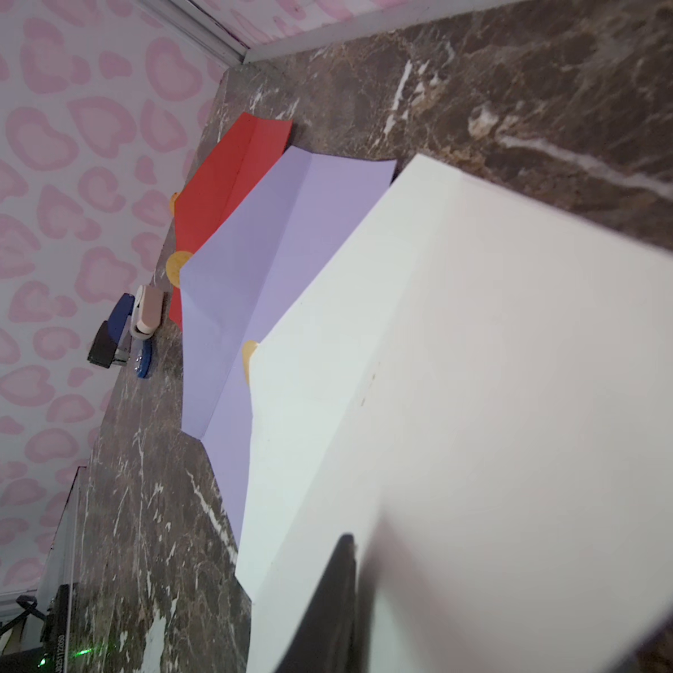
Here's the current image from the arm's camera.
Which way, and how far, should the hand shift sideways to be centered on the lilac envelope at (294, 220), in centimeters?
left 6.9 centimeters
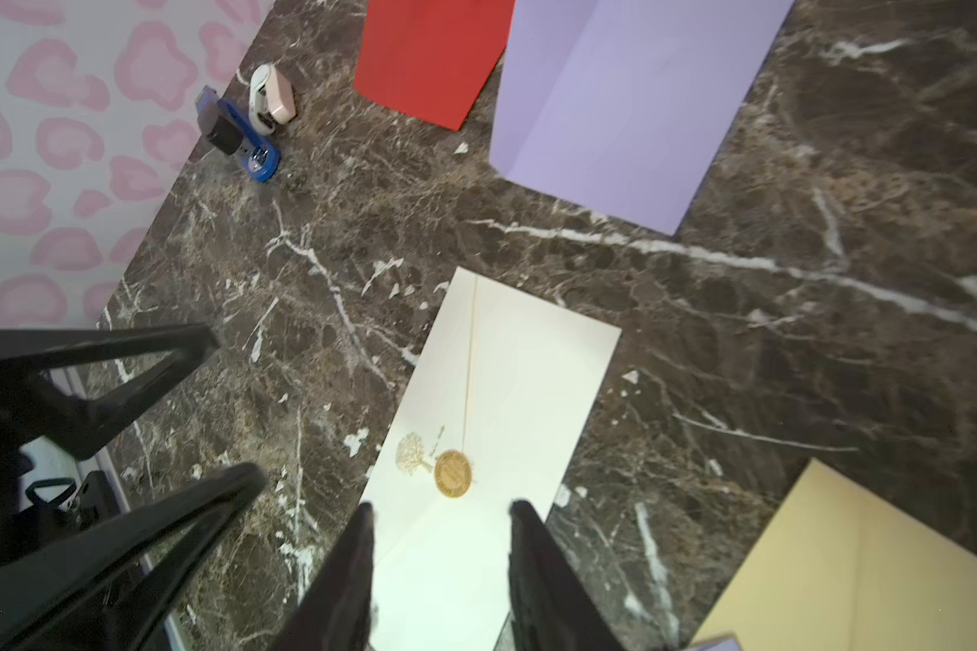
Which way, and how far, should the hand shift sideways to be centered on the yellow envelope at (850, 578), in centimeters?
right 16.2 centimeters
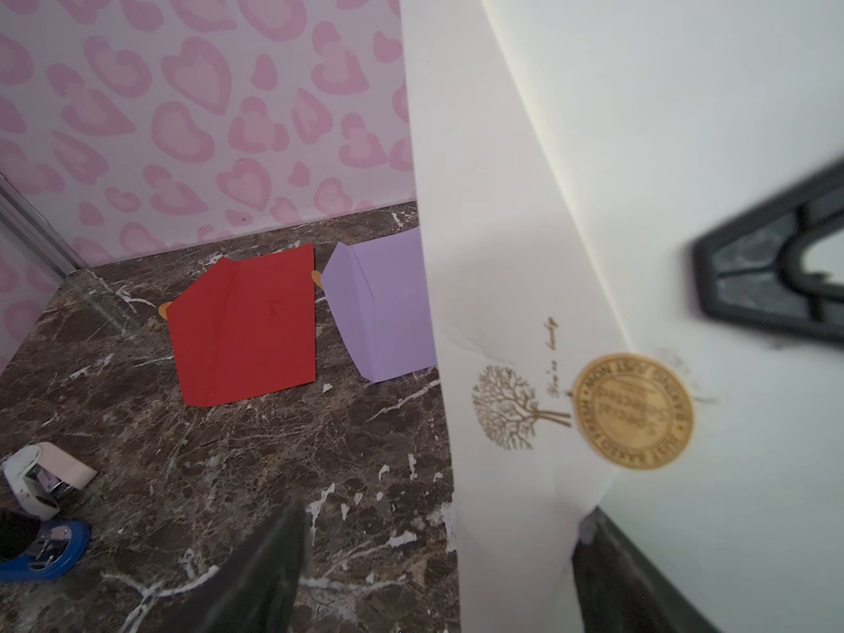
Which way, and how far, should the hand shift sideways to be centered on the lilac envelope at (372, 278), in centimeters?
left 7.6 centimeters
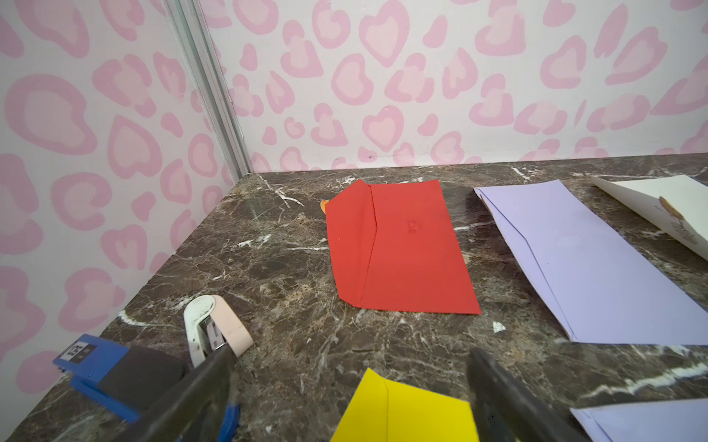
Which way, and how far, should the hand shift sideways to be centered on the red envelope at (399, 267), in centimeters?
right 5.6 centimeters
